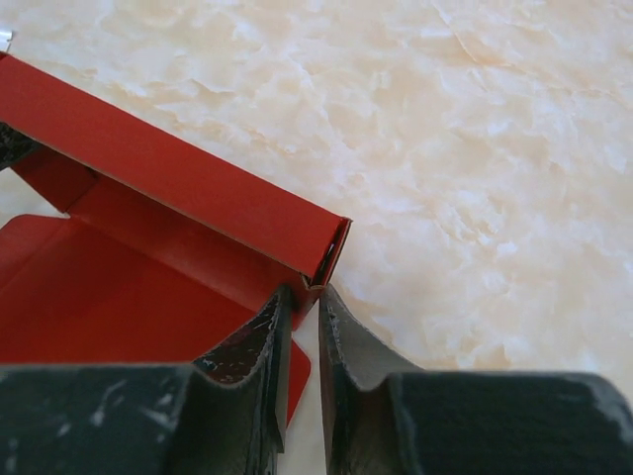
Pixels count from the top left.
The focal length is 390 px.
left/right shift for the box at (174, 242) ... 65 mm left
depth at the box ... 189 mm
